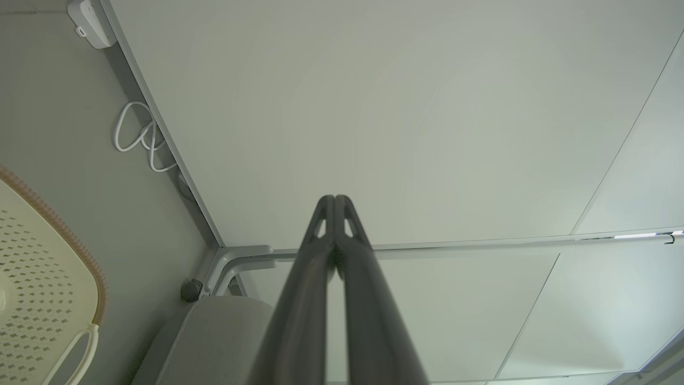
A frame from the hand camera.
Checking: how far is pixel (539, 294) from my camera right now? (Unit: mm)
1012
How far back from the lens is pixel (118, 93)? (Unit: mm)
601
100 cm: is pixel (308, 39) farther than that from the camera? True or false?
False
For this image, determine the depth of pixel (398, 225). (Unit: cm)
83.9
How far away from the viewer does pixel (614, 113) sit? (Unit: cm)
61.9
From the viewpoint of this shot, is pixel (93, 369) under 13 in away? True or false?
False
